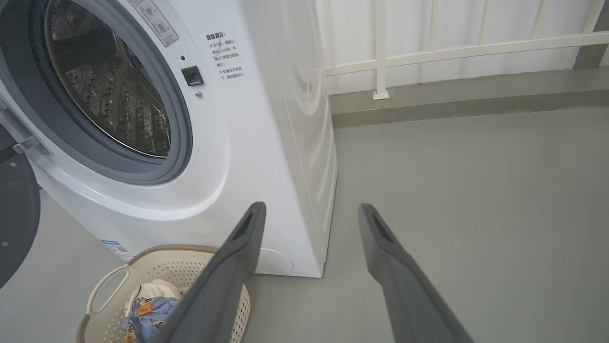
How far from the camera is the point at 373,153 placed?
85.3 centimetres

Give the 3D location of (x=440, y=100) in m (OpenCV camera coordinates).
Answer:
(0.549, -0.281, 0.927)

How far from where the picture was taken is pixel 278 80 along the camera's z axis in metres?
0.297

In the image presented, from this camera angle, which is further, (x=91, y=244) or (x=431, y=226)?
(x=91, y=244)

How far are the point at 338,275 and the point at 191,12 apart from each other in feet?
1.696

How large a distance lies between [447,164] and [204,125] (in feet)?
2.340

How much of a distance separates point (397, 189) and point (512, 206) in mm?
269

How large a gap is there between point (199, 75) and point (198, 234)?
12.92 inches

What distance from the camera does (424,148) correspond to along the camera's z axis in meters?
0.816

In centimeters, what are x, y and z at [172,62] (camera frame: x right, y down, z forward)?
(-15.7, -13.1, 28.1)

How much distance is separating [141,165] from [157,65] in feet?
0.749

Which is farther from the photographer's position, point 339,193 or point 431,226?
point 339,193

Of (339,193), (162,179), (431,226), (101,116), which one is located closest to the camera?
(162,179)

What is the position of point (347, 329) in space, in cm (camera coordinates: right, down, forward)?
(8.2, 29.0, 42.8)

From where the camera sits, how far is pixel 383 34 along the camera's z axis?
2.986 feet

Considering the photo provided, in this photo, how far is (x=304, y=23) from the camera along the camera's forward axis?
42.9 centimetres

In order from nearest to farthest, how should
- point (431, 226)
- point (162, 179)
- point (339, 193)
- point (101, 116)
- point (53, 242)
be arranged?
point (162, 179) < point (101, 116) < point (431, 226) < point (339, 193) < point (53, 242)

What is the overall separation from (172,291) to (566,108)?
1.362 meters

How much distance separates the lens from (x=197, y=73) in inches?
11.07

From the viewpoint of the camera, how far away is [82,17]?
0.424 metres

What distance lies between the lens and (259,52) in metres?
0.253

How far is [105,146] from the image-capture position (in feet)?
1.510

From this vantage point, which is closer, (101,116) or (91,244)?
(101,116)
